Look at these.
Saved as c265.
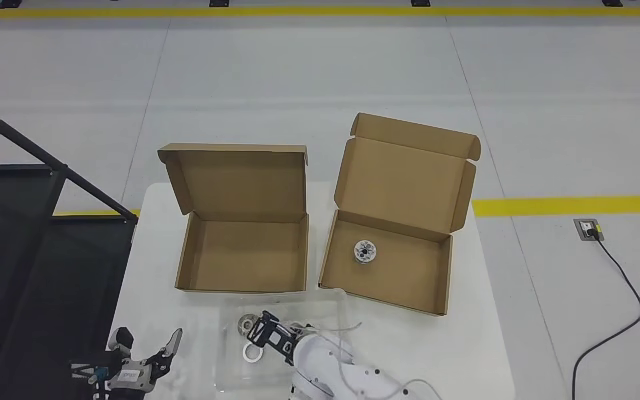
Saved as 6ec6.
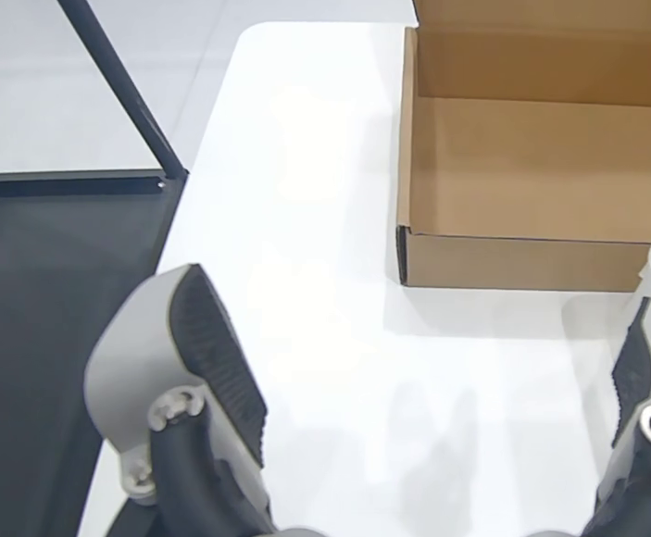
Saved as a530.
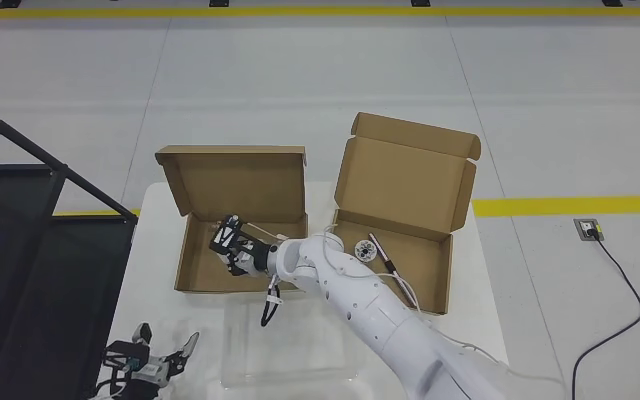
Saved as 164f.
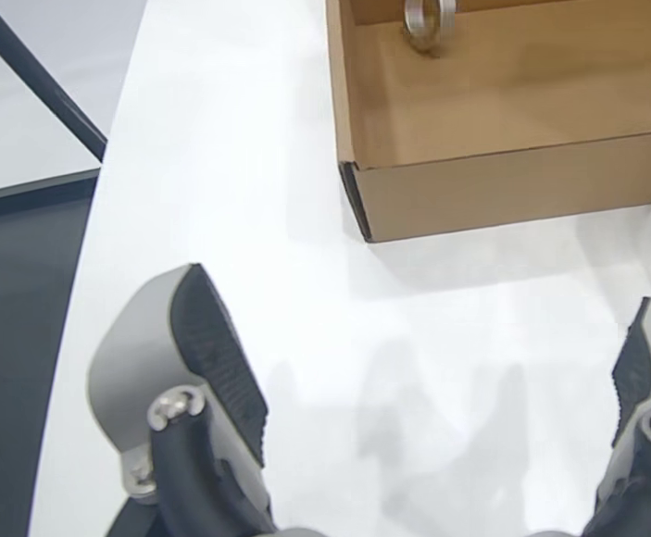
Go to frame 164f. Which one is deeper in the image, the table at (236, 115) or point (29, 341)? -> Point (29, 341).
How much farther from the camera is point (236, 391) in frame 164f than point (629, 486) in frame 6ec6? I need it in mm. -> 41 millimetres.
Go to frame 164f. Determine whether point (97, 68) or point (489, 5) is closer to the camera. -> Point (489, 5).
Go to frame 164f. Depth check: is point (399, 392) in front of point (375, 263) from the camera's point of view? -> Yes.
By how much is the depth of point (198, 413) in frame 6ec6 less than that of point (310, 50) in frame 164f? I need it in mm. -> 262 millimetres.
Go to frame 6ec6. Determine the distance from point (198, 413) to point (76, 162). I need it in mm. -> 1544 millimetres.
